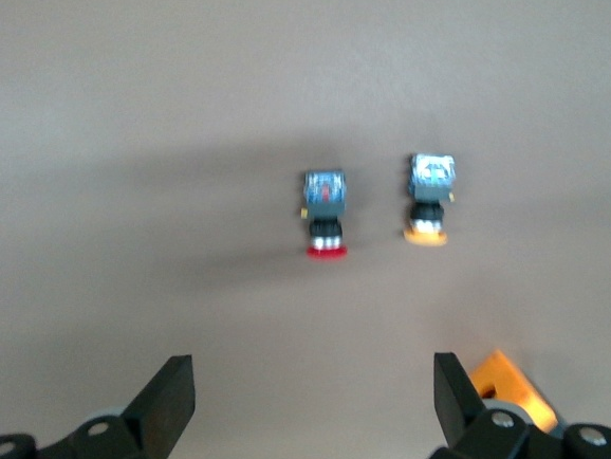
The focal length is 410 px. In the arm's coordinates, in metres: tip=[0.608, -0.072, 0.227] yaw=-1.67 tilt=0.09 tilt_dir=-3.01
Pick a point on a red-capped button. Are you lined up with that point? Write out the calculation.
Red-capped button: pixel (326, 213)
Spot straight below the gripper: (321, 233)
Error right in the image ≈ 0.005 m
Error up in the image ≈ 0.019 m
Image right, in the arm's axes = (cos(yaw), sin(yaw)) = (cos(-1.67), sin(-1.67)) = (-0.099, -0.995)
Image up, in the arm's axes = (-sin(yaw), cos(yaw)) = (0.995, -0.099)
Move = error right × image right + error up × image up = 0.005 × (-0.099, -0.995) + 0.019 × (0.995, -0.099) = (0.018, -0.007) m
Target = tip + move = (0.608, -0.072) + (0.018, -0.007) = (0.626, -0.079) m
Distance to move = √(0.018² + (-0.007)²) = 0.019 m
Lined up (within 0.02 m)? 0.019 < 0.02, so yes
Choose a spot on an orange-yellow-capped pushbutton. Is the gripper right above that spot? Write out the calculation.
Orange-yellow-capped pushbutton: pixel (431, 199)
Spot straight below the gripper: (321, 233)
Error right in the image ≈ 0.097 m
Error up in the image ≈ 0.030 m
Image right, in the arm's axes = (cos(yaw), sin(yaw)) = (cos(-1.67), sin(-1.67)) = (-0.099, -0.995)
Image up, in the arm's axes = (-sin(yaw), cos(yaw)) = (0.995, -0.099)
Move = error right × image right + error up × image up = 0.097 × (-0.099, -0.995) + 0.030 × (0.995, -0.099) = (0.020, -0.099) m
Target = tip + move = (0.608, -0.072) + (0.020, -0.099) = (0.628, -0.171) m
Distance to move = √(0.020² + (-0.099)²) = 0.101 m
Lined up (within 0.02 m)? 0.101 ≥ 0.02, so no
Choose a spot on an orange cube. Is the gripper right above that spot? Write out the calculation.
Orange cube: pixel (515, 390)
Spot straight below the gripper: (321, 233)
Error right in the image ≈ 0.174 m
Error up in the image ≈ -0.143 m
Image right, in the arm's axes = (cos(yaw), sin(yaw)) = (cos(-1.67), sin(-1.67)) = (-0.099, -0.995)
Image up, in the arm's axes = (-sin(yaw), cos(yaw)) = (0.995, -0.099)
Move = error right × image right + error up × image up = 0.174 × (-0.099, -0.995) + (-0.143) × (0.995, -0.099) = (-0.160, -0.159) m
Target = tip + move = (0.608, -0.072) + (-0.160, -0.159) = (0.448, -0.231) m
Distance to move = √((-0.160)² + (-0.159)²) = 0.226 m
Lined up (within 0.02 m)? 0.226 ≥ 0.02, so no
